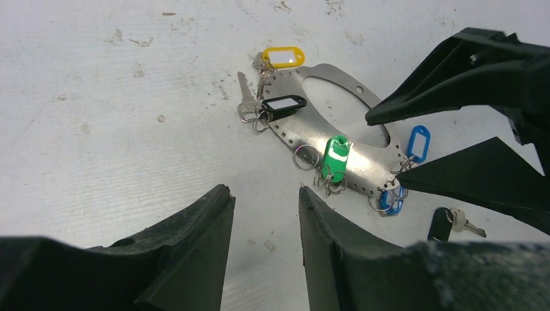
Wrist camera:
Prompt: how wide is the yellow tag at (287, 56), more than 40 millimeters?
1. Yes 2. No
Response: 2. No

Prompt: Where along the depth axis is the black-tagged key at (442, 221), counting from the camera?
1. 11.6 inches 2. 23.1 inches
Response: 1. 11.6 inches

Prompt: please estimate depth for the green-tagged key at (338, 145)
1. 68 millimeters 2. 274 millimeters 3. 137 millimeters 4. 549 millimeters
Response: 2. 274 millimeters

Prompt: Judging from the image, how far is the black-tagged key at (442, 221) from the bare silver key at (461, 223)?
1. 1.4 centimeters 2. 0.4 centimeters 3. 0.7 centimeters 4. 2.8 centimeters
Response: 4. 2.8 centimeters

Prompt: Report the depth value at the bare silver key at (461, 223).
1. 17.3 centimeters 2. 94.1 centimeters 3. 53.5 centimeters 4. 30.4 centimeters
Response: 4. 30.4 centimeters

